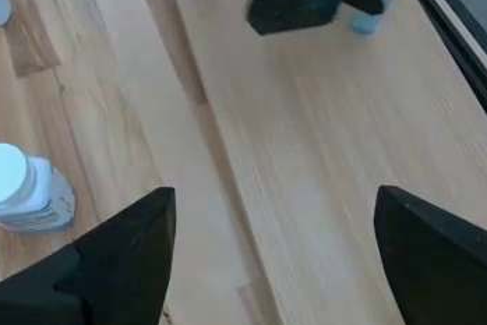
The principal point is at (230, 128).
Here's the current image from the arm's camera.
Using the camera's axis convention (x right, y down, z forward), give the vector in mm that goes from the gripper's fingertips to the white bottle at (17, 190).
(-143, 18, 160)
